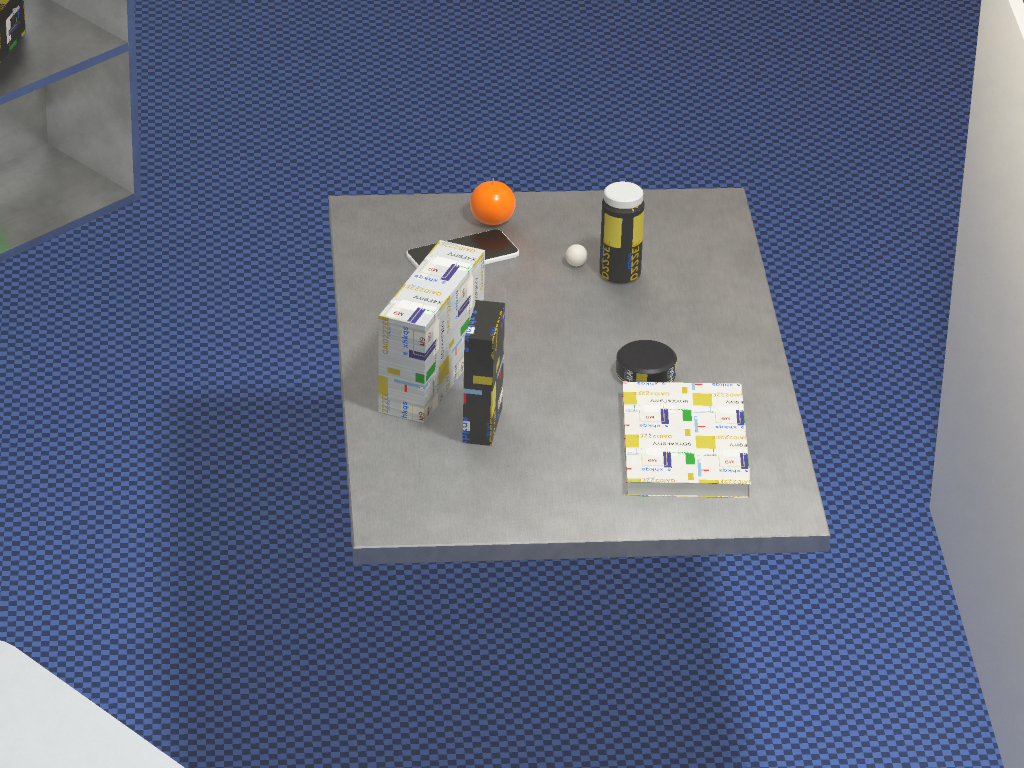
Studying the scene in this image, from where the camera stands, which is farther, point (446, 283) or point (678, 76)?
point (678, 76)

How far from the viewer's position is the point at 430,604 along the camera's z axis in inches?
233.79

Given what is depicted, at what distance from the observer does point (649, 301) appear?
5529 mm

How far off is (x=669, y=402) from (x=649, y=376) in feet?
0.21

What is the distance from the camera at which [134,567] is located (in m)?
6.00

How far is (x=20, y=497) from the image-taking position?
20.185 ft

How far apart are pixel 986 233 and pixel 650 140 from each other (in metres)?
1.57

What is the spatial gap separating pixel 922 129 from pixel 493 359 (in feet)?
7.47

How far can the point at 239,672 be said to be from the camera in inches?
227.75

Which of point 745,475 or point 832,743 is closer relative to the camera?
point 745,475

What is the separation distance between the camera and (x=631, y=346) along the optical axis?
17.598 ft

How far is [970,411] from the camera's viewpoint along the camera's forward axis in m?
5.83

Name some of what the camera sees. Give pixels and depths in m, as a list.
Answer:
- box [483,372]: 5.147 m
- jar [621,232]: 5.512 m

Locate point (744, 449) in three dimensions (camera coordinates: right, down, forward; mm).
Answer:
(316, 89, 5177)

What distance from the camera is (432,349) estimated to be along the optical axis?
5215mm

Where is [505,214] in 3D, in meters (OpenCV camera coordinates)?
(-0.010, -0.253, 5.669)

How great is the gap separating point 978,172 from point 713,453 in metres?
0.81

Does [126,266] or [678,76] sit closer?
[126,266]
